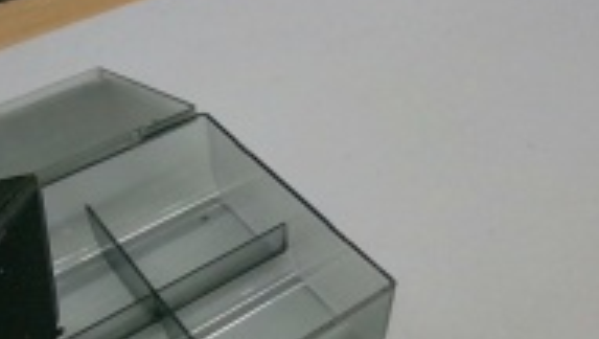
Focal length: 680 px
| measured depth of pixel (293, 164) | 347 millimeters |
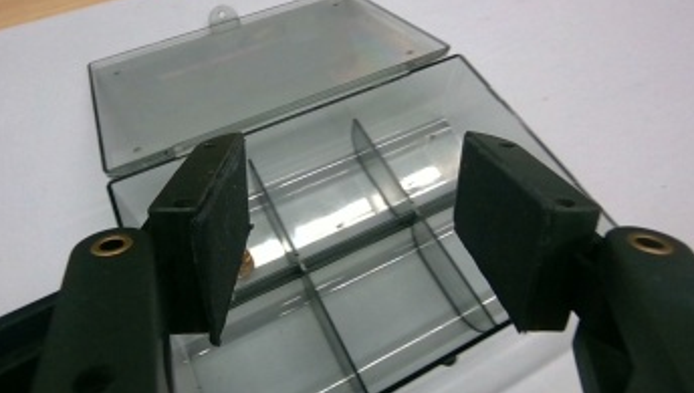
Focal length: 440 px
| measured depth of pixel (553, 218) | 79 millimeters |
